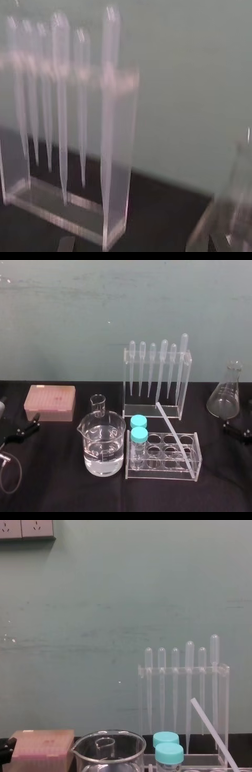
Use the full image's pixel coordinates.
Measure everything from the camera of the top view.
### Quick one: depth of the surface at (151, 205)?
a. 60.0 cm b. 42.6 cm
b.

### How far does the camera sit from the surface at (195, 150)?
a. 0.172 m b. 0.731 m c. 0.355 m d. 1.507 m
b.

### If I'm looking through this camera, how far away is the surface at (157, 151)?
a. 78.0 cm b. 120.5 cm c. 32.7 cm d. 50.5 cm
a.

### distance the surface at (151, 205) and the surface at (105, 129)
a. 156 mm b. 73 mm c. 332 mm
a.

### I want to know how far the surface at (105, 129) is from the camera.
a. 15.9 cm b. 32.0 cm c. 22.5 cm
b.

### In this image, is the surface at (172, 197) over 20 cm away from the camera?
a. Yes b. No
a.

